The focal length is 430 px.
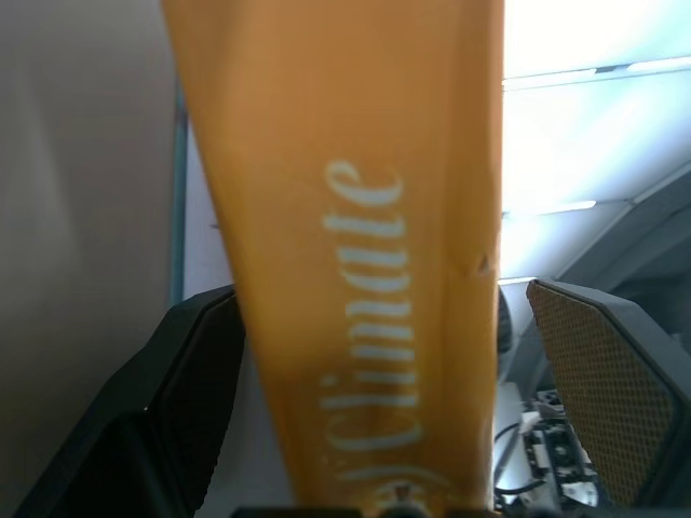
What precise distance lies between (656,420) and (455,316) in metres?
0.032

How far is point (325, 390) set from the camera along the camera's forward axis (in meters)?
0.066

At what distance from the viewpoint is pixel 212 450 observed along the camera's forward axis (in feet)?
0.247

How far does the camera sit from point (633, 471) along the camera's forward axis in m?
0.065

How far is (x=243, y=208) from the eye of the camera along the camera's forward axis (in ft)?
0.197

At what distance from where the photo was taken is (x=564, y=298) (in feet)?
0.289

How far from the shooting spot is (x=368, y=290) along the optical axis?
0.062 metres

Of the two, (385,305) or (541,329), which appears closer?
(385,305)

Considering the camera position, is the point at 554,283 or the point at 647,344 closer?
the point at 647,344

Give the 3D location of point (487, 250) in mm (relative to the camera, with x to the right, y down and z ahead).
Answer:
(21, -1, 62)

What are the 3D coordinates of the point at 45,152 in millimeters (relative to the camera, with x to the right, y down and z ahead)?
(-58, -21, 80)

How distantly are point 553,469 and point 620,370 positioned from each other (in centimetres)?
32.1

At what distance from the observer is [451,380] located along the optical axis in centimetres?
6.6

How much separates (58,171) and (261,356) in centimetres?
5.7

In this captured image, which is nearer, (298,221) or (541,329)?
(298,221)

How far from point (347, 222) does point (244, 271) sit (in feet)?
0.054

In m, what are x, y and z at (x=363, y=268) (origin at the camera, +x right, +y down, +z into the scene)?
(0.003, 0.001, 0.062)

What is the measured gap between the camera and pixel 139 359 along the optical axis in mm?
65

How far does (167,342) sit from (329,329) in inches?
1.07

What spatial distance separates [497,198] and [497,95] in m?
0.015

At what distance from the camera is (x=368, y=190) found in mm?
61
